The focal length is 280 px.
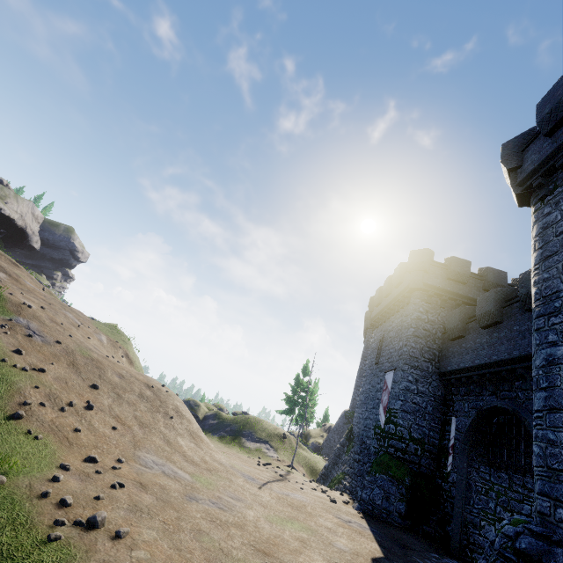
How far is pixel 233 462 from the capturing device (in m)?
15.9

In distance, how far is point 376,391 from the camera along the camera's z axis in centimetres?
2203

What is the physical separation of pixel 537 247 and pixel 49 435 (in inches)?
661

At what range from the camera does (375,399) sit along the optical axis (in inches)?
857

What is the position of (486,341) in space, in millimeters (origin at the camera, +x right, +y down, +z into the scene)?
(10706, 3141, 14672)

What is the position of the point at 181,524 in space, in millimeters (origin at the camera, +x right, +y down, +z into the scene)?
(-2294, 5589, 6469)

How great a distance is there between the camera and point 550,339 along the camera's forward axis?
8391 millimetres

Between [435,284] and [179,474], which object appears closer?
[179,474]

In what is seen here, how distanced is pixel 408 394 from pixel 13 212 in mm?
73056

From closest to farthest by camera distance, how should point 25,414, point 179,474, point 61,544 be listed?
point 61,544 < point 25,414 < point 179,474

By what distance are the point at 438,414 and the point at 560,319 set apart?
11637 mm

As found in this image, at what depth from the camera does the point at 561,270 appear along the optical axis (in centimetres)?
879

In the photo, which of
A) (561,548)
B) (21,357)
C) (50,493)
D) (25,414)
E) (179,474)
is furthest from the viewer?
(21,357)

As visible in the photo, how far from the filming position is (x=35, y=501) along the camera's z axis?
5.41 meters

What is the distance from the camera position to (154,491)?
7.60 m

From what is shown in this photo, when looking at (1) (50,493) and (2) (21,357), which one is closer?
(1) (50,493)

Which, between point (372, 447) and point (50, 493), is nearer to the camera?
point (50, 493)

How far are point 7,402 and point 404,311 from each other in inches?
874

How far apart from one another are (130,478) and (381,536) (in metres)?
10.2

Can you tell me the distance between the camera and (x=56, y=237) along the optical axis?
232 ft

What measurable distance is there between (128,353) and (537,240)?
25987 mm

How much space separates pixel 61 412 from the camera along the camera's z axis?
9.16 m

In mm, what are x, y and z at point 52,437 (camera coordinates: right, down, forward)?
(-6414, 4370, 7879)
